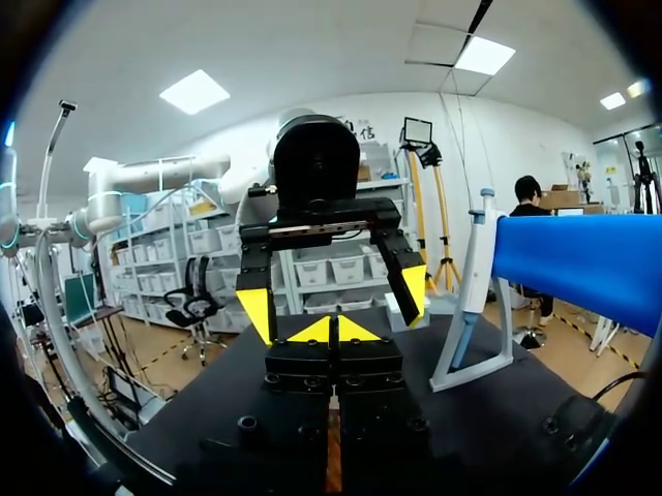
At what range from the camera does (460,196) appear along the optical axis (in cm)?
219.2

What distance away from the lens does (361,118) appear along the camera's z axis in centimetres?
224.7

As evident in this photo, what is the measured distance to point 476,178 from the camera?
7.097 feet

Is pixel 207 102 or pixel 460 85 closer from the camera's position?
pixel 207 102

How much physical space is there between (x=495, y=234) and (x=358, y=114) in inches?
99.51

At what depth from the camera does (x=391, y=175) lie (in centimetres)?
185.2

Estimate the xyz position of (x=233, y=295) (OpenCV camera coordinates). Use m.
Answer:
(-1.018, 0.537, 1.963)

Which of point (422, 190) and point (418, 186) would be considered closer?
point (418, 186)

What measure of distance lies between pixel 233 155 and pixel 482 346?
2.93 metres

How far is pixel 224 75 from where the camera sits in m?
1.45

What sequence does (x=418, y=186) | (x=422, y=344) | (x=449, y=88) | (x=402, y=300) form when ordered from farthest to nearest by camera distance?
(x=449, y=88)
(x=418, y=186)
(x=422, y=344)
(x=402, y=300)

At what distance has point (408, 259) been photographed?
14.6 cm

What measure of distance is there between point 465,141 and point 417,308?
2.86m

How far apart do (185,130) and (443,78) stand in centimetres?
335.7

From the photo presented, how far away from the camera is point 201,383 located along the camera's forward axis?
0.32m

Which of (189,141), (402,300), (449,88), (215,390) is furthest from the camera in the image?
(189,141)

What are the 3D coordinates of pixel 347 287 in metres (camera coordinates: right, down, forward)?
(0.100, 0.404, 1.865)

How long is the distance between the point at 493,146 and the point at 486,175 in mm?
475

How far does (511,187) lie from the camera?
6.937 feet

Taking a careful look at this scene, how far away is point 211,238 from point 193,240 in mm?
228

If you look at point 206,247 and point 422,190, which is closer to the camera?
point 206,247

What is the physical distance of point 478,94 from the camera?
2.00 metres

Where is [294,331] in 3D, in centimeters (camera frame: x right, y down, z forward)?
(-11.9, 25.9, 58.4)
